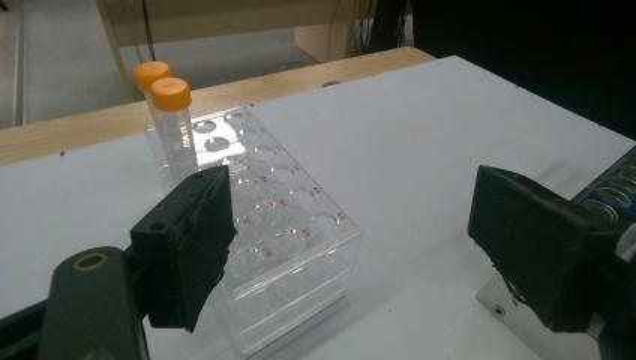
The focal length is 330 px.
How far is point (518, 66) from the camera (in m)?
1.059
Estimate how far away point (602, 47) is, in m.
0.837
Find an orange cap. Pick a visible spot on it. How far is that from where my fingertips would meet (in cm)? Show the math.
Where the fingertips would meet: at (345, 201), depth ≈ 11.4 cm
Orange cap: at (168, 89), depth ≈ 18.0 cm
Ahead = object depth - fingertip depth = 18.0 - 11.4 = 6.6 cm
Right of the fingertips ≈ -9.2 cm
Down from the fingertips ≈ -5.8 cm
Straight-line distance = √(ahead² + right² + down²) = √(6.6² + (-9.2)² + (-5.8)²) = 12.7 cm
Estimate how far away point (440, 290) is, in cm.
23.9
